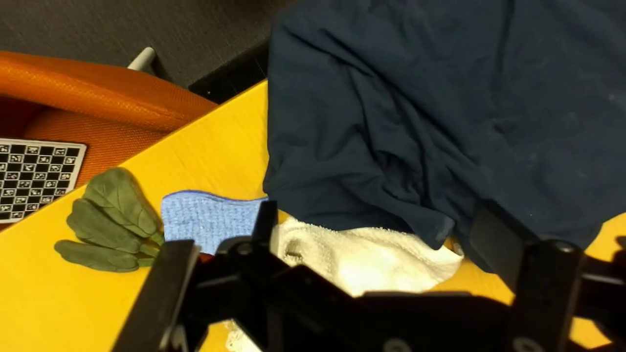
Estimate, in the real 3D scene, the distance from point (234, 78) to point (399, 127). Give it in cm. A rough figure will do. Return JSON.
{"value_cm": 84}

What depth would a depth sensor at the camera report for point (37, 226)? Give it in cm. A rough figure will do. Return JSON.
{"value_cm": 40}

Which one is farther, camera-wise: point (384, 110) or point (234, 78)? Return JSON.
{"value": "point (234, 78)"}

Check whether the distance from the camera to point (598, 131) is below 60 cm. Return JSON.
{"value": true}

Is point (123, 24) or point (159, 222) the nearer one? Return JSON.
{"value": "point (159, 222)"}

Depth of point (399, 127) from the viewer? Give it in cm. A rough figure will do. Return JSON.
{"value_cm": 32}

